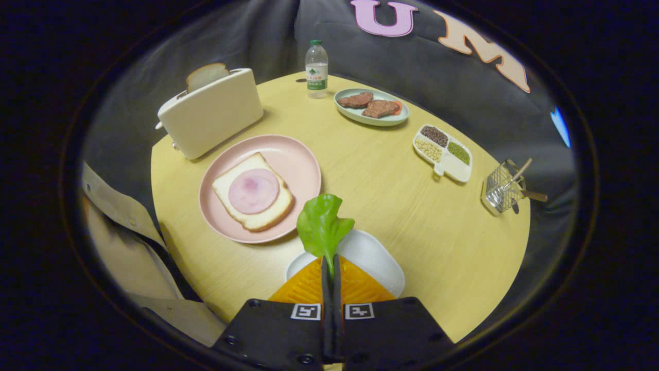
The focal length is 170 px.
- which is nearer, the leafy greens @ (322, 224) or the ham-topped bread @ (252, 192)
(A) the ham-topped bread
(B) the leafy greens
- B
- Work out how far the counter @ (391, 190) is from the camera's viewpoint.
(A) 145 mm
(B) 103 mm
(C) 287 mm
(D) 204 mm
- C
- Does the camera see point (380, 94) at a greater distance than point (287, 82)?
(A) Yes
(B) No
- B
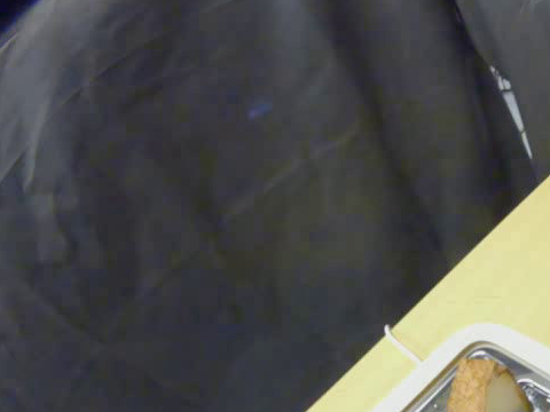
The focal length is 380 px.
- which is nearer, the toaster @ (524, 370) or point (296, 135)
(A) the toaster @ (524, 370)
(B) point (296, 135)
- A
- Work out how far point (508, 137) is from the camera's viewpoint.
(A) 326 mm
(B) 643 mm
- B
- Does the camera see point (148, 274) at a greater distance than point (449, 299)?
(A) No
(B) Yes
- B
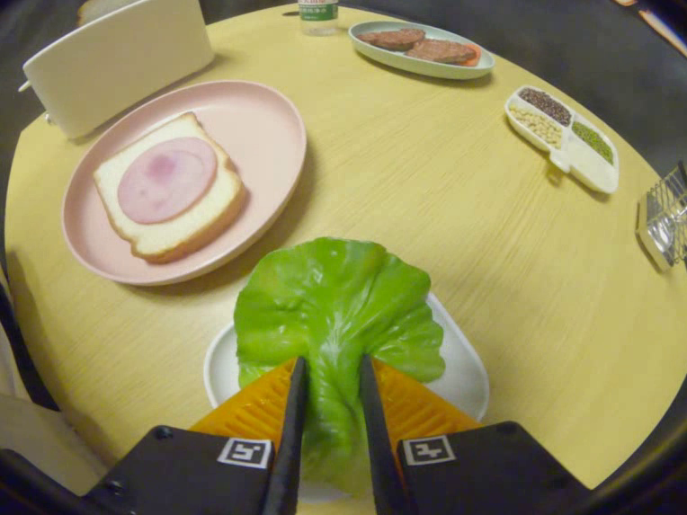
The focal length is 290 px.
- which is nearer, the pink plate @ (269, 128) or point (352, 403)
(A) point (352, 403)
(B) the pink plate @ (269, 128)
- A
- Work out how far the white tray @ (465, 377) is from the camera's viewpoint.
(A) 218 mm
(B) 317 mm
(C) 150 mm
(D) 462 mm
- C
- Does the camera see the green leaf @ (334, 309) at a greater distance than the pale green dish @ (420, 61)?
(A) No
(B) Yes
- A
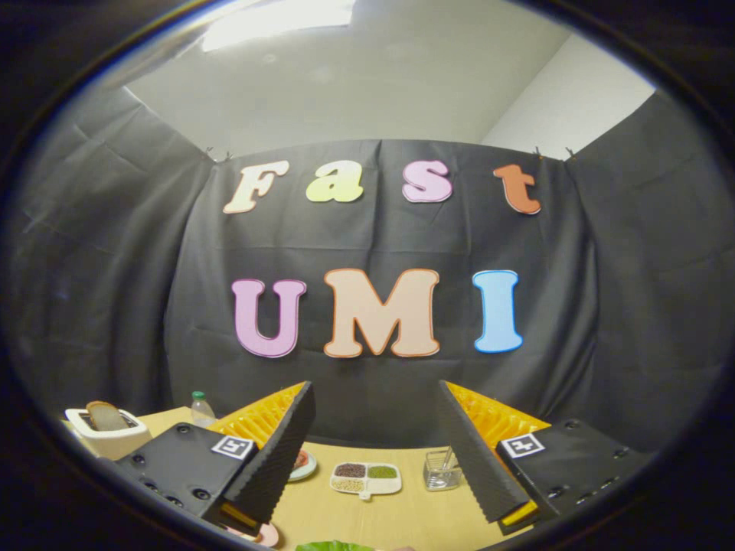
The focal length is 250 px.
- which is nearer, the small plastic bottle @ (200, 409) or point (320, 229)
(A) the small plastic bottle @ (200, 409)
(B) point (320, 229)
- A
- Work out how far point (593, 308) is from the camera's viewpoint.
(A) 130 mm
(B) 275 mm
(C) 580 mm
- C
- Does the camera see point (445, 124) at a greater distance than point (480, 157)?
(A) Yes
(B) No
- A
